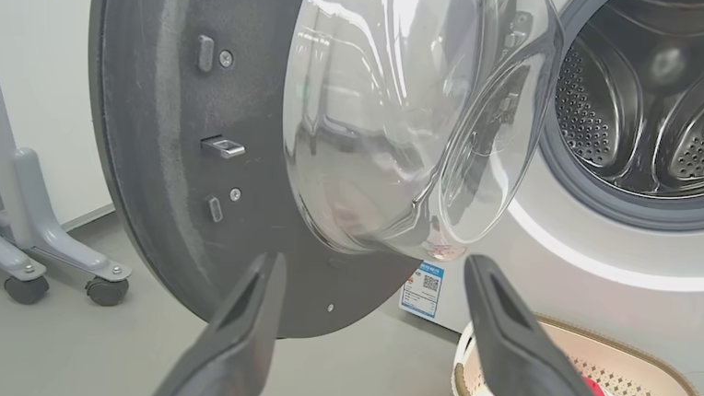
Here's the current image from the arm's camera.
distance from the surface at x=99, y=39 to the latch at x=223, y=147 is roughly three inches
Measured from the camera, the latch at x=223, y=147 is nine inches away.
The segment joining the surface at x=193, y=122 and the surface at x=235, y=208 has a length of two inches.
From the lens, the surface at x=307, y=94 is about ten inches away.
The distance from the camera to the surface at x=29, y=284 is twenty-five inches.
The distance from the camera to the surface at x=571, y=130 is twenty-three inches.
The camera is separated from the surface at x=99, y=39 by eight inches.
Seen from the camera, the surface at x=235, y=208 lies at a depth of ten inches.
